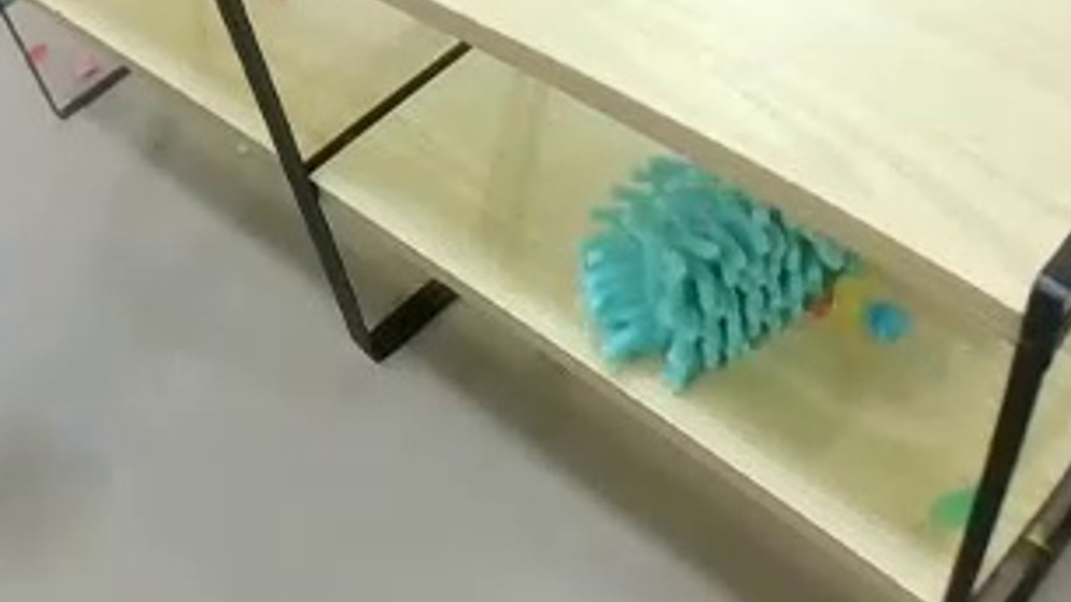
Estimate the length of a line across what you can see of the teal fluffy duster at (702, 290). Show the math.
Real size ≈ 9.0 cm
Edges: (597, 231), (774, 331)
Size in the image = √((774 − 597)² + (331 − 231)²) = 203 px
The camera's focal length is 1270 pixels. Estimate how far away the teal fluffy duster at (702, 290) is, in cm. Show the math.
Distance = focal length × real size / size in the image = 1270 × 9.0 / 203 = 56.3 cm
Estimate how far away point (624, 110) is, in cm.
41.0
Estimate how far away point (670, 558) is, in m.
0.67
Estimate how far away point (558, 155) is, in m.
0.64
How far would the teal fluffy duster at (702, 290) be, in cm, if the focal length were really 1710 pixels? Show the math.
Distance = focal length × real size / size in the image = 1710 × 9.0 / 203 = 75.8 cm
